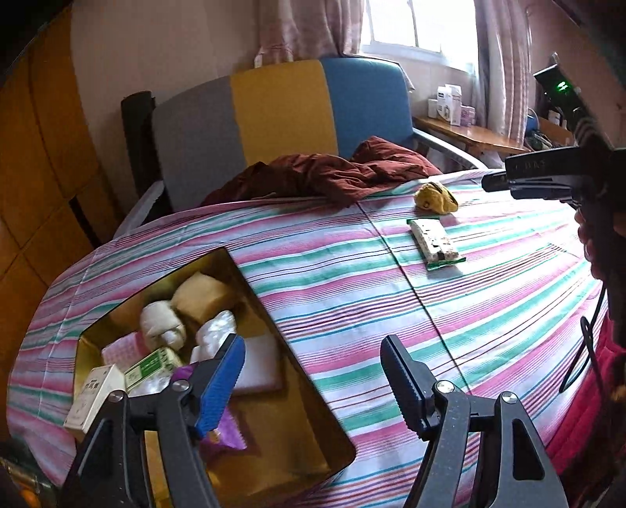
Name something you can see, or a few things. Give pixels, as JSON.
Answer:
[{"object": "gold metal tin", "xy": [309, 387]}]

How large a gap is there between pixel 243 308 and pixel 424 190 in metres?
0.353

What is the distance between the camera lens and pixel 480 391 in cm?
17.0

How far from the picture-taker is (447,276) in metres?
0.285

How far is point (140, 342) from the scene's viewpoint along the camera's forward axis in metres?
0.233

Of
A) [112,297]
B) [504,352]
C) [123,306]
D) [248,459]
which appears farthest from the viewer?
[112,297]

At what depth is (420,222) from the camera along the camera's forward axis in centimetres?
34.2

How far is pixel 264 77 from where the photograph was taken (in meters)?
0.704

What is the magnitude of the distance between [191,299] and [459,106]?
4.804ft

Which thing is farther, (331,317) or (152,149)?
(152,149)

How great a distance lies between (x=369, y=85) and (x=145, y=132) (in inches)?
39.87

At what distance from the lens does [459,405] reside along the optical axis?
61mm

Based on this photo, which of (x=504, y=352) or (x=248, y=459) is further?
(x=504, y=352)

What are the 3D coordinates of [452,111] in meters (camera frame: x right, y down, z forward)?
(0.751, -0.867, 0.905)

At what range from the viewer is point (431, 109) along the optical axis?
3.432 feet

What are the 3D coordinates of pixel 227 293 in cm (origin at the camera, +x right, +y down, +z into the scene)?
(-9.4, 2.2, 25.9)

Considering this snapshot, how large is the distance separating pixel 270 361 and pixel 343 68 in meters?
1.076

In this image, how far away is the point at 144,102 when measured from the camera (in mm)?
700
